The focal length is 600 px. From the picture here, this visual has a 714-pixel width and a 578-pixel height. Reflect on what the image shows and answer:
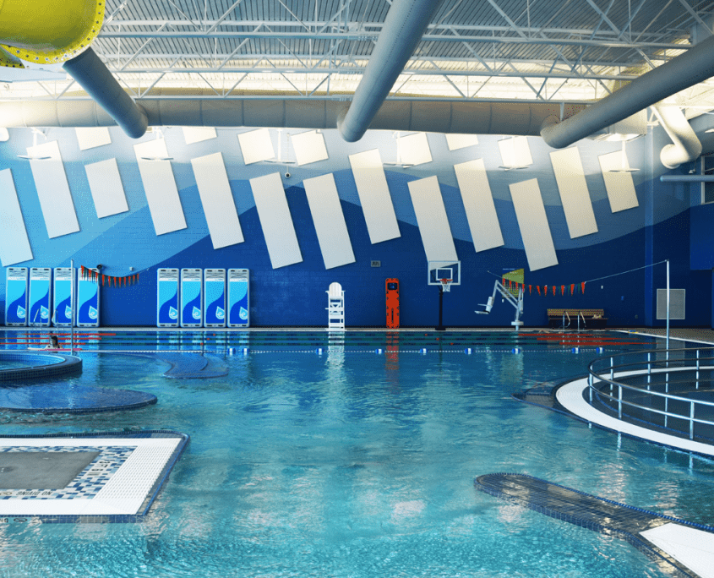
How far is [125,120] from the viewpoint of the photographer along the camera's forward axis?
12250mm

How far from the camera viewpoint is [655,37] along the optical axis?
516 inches

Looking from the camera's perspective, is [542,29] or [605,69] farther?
[605,69]

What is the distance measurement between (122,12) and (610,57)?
11.0 meters

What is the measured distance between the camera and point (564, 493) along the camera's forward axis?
3.96 meters

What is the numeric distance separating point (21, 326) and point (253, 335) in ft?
22.3

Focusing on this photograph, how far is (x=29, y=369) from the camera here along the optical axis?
27.4ft

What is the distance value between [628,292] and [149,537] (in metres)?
18.0

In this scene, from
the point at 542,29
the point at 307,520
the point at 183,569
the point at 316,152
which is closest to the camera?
the point at 183,569

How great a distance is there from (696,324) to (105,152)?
60.8 ft

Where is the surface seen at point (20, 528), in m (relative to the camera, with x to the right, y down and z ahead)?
(-1.86, 1.32, 3.30)

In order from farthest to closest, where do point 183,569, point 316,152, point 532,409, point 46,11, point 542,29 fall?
1. point 316,152
2. point 542,29
3. point 532,409
4. point 183,569
5. point 46,11

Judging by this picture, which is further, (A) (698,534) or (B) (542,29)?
(B) (542,29)

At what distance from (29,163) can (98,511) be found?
16203 millimetres

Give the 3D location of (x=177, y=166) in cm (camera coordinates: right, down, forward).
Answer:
(-516, -350, 1711)

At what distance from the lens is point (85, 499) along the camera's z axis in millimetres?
3711

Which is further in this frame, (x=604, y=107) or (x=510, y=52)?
(x=510, y=52)

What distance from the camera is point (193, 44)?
1367 centimetres

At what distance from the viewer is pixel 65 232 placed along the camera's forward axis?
16938 mm

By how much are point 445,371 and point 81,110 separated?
1040 cm

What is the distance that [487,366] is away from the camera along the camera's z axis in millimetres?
10266

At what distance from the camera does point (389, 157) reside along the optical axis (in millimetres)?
17594

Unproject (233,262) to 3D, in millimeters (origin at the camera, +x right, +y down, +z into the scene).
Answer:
(-3577, -772, 17312)
